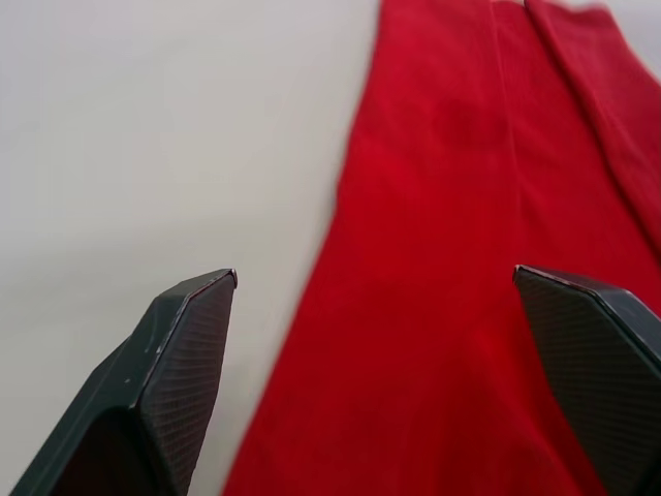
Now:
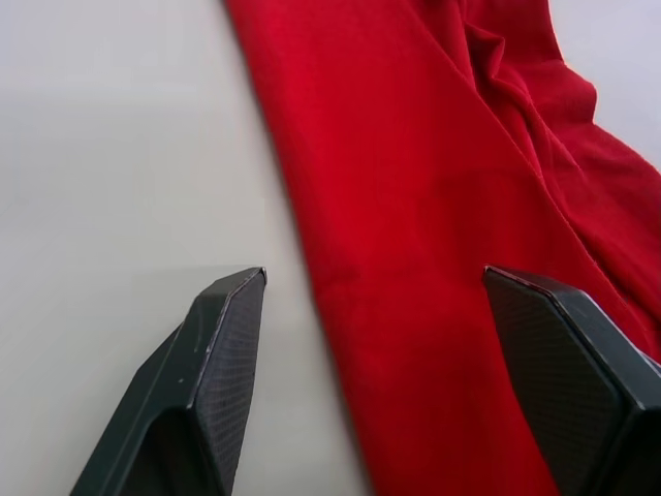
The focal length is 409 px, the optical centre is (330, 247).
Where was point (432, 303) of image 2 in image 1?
[451, 164]
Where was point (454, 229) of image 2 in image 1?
[458, 136]
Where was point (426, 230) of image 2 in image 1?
[442, 138]
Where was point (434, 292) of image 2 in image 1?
[451, 161]
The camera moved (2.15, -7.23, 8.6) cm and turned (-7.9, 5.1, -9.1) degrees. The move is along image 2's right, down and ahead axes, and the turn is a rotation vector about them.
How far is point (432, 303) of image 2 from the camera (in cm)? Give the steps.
In image 1: (451, 164)
Lens distortion: small
With the camera's turn undone = (451, 164) rotated by (7.9, -5.1, 9.1) degrees = (432, 124)
Shift in y = 124 - 303 = -179 px
Pixels from centre = 124 - 247 = -123 px
Depth = (focal length · move down - pixels from centre · move ahead) / shift = (409 · (-7.23) - (-123) · 8.6) / (-179) = (-2957.07 - (-1057.8)) / (-179) = -1899.27 / (-179) = 10.6 cm
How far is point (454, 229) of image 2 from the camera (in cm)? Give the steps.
In image 1: (458, 136)
Lens distortion: small
With the camera's turn undone = (458, 136) rotated by (7.9, -5.1, 9.1) degrees = (444, 96)
Shift in y = 96 - 229 = -133 px
Pixels from centre = 96 - 247 = -151 px
Depth = (focal length · move down - pixels from centre · move ahead) / shift = (409 · (-7.23) - (-151) · 8.6) / (-133) = (-2957.07 - (-1298.6)) / (-133) = -1658.47 / (-133) = 12.5 cm
